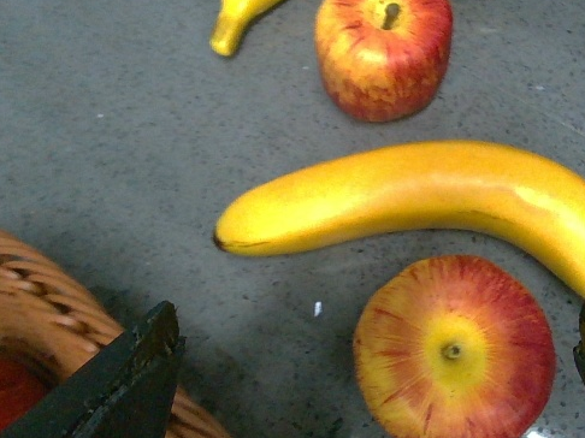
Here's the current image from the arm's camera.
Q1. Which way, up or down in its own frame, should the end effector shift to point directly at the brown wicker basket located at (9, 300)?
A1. It's down.

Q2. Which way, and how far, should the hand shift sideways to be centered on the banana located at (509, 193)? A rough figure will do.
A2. I'd say 7 cm right.

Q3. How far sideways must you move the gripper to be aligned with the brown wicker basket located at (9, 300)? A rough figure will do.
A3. Estimate: 14 cm left.

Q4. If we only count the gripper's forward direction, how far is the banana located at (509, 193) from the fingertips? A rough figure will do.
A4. Estimated 10 cm.

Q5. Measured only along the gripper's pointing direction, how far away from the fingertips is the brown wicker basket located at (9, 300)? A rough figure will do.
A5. I'd say 8 cm.

